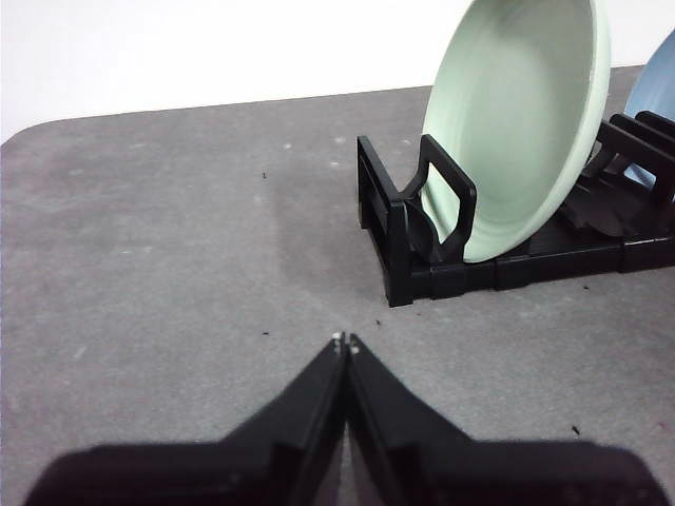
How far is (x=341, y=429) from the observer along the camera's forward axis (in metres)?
0.12

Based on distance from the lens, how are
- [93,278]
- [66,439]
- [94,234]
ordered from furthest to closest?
1. [94,234]
2. [93,278]
3. [66,439]

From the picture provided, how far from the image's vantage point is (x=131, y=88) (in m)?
0.70

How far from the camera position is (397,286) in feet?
1.04

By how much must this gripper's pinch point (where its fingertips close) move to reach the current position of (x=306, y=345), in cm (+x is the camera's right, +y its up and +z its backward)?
(-2.4, -3.0, -16.4)

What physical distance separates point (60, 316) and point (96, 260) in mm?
68

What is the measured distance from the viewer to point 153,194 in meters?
0.48

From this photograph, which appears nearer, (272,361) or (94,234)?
(272,361)

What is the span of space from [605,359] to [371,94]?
1.835 feet

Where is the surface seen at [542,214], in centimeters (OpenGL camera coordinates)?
(10.9, 2.2, -26.5)

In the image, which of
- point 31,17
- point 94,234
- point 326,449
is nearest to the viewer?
point 326,449

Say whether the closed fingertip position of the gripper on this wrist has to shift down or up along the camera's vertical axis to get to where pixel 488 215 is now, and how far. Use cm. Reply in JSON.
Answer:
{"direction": "up", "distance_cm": 5.4}

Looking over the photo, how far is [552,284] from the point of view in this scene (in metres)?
0.33

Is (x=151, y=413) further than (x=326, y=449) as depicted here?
Yes

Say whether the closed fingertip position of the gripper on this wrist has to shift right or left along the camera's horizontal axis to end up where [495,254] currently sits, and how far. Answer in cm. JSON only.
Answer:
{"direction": "right", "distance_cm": 9.2}

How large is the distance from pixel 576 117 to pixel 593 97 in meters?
0.03

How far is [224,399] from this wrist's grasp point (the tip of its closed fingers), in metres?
0.16

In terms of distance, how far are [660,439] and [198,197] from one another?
0.41 meters

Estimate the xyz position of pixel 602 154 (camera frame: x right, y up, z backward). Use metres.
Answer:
(0.210, 0.081, -0.394)

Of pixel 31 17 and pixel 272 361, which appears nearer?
pixel 272 361

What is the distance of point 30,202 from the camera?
47.6 centimetres

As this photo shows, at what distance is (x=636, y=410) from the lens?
24.5 centimetres

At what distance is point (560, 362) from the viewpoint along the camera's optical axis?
27.5 cm

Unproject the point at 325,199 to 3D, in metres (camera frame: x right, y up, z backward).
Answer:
(-0.019, 0.052, -0.456)

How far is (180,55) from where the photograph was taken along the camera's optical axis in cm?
69.1

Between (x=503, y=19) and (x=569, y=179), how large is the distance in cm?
16.0

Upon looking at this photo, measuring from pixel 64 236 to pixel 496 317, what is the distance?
1.185 ft
